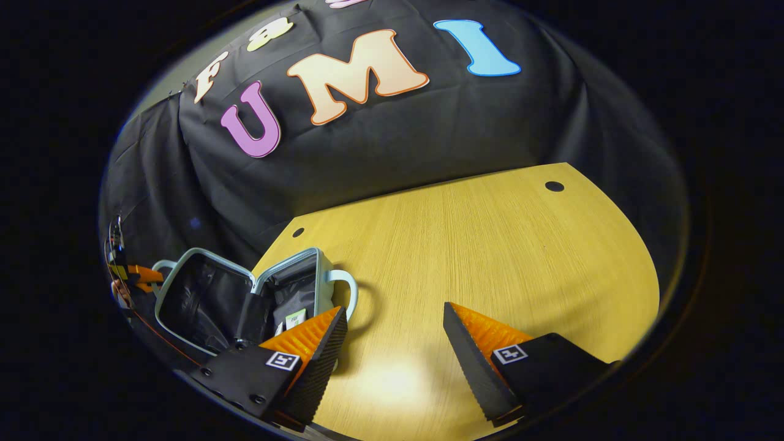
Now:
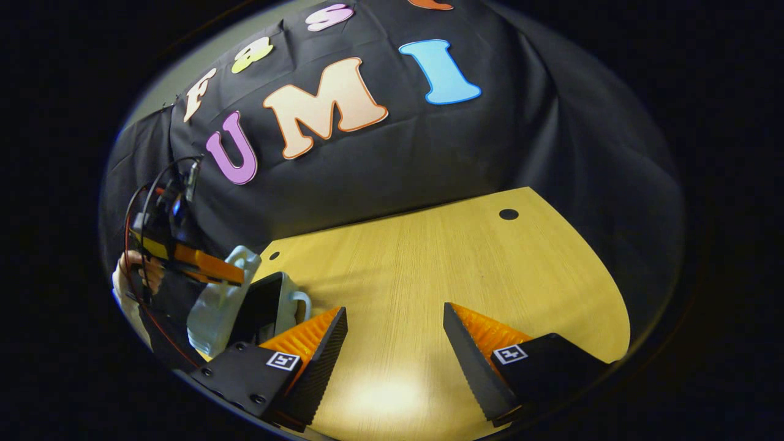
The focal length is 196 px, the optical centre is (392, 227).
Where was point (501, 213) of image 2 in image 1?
[547, 185]
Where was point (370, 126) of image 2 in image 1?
[410, 92]
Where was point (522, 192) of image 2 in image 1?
[561, 167]
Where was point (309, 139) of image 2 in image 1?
[341, 104]
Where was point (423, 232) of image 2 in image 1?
[471, 202]
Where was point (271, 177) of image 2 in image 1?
[295, 146]
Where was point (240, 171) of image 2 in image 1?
[260, 143]
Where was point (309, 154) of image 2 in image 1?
[342, 119]
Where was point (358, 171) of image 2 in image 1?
[397, 137]
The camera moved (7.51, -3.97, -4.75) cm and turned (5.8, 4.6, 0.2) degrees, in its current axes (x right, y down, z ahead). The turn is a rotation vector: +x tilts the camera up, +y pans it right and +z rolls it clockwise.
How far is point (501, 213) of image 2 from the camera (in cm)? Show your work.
In image 1: (547, 185)
Lens distortion: too large to triangulate
Depth ≈ 48.9 cm
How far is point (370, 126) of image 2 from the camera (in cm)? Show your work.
In image 1: (410, 92)
Lens distortion: too large to triangulate
Depth ≈ 48.4 cm
